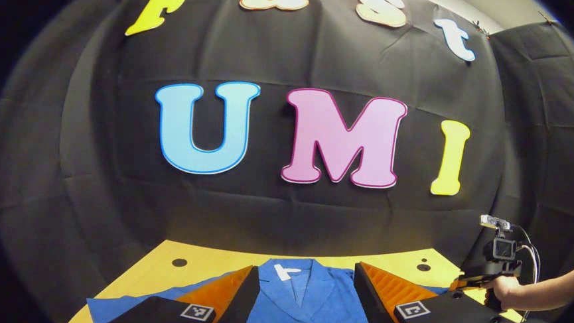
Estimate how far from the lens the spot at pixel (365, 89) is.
53.4 cm
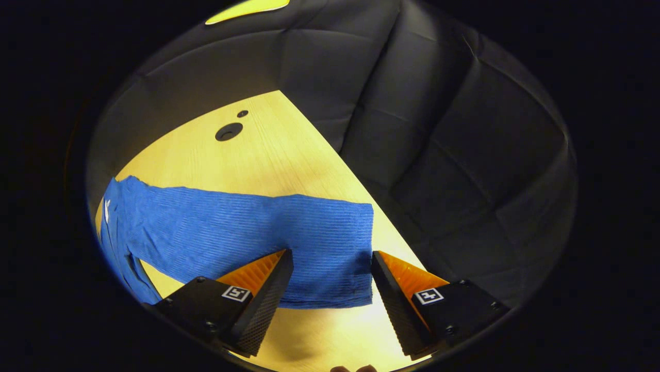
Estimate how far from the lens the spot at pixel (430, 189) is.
51.1 cm
